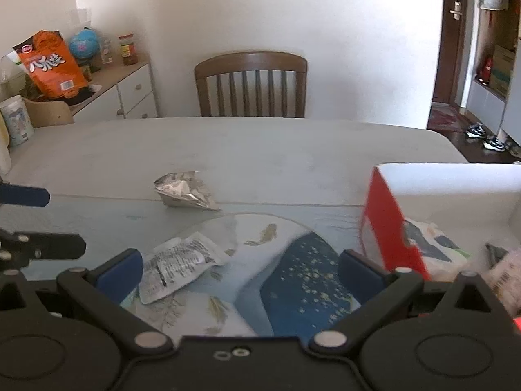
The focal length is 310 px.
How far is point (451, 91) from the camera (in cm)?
247.1
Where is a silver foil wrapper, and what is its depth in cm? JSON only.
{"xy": [186, 190], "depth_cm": 40.9}
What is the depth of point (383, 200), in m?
0.281
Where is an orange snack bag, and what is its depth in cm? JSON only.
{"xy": [47, 59], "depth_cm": 67.2}
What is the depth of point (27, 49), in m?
0.638
